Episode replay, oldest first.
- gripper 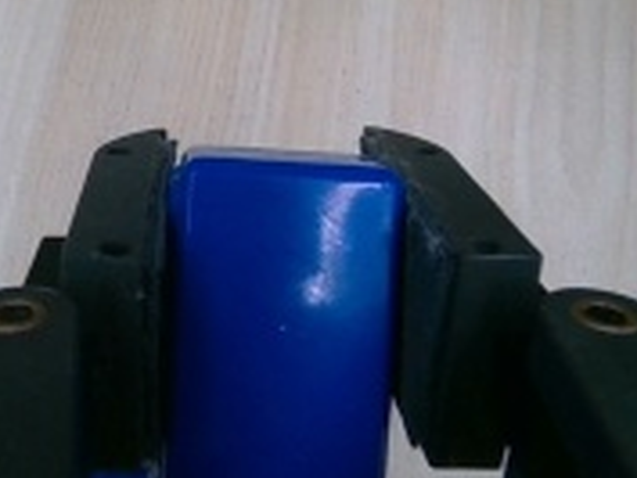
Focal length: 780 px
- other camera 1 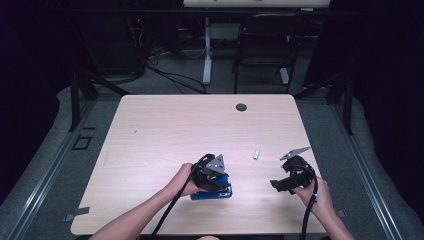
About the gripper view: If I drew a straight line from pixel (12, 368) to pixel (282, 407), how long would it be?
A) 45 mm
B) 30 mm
B
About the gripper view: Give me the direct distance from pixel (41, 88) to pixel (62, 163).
21 mm.
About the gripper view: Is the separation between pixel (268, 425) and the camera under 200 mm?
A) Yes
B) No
A
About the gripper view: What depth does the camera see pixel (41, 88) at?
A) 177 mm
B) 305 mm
A
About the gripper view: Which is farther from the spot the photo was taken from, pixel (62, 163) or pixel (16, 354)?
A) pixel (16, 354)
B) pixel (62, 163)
B
